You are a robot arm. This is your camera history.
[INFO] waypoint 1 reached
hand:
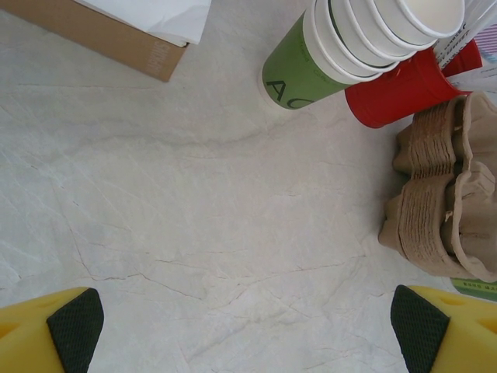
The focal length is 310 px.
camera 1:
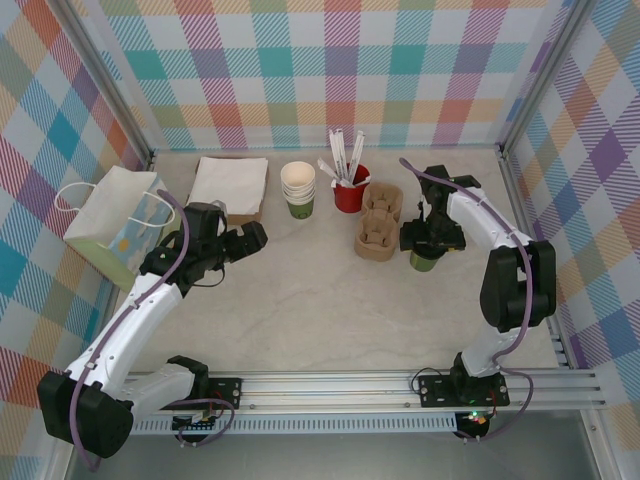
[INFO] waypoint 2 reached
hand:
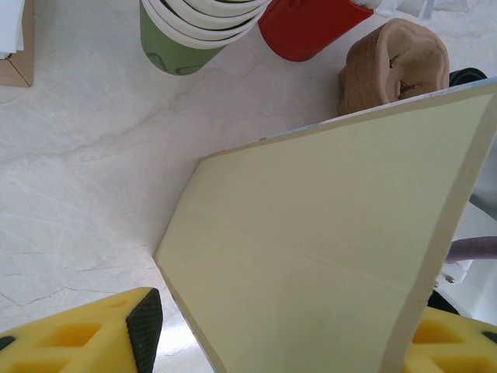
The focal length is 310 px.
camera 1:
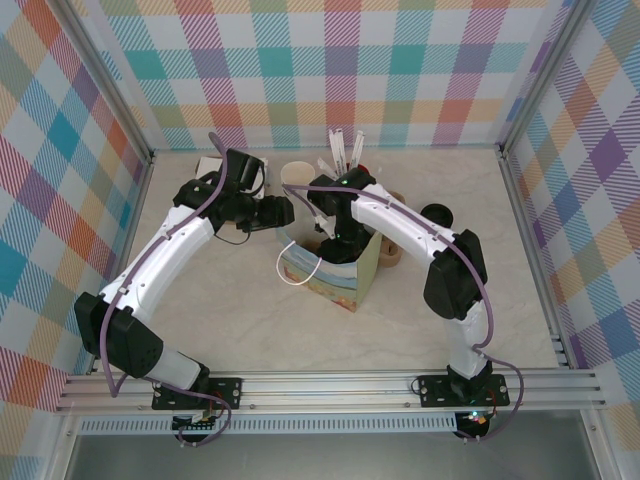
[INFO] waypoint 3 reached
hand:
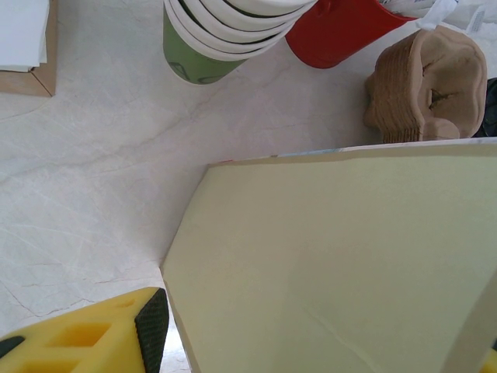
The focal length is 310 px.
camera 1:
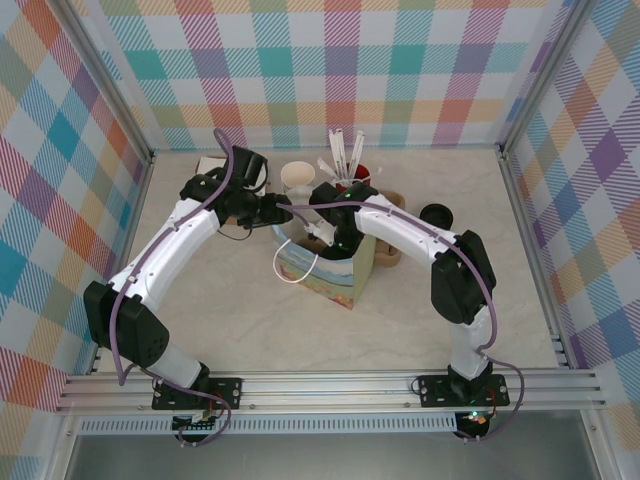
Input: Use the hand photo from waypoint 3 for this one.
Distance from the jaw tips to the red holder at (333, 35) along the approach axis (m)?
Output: 0.246 m
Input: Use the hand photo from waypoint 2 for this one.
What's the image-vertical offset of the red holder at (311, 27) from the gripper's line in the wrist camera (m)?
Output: up by 0.083 m
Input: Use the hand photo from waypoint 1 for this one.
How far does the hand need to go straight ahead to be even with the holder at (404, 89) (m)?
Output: 0.280 m
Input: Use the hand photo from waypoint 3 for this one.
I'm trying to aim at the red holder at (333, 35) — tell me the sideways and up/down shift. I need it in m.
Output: right by 0.083 m; up by 0.076 m
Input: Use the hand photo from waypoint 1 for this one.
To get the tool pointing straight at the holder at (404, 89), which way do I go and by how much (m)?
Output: right by 0.177 m; up by 0.023 m
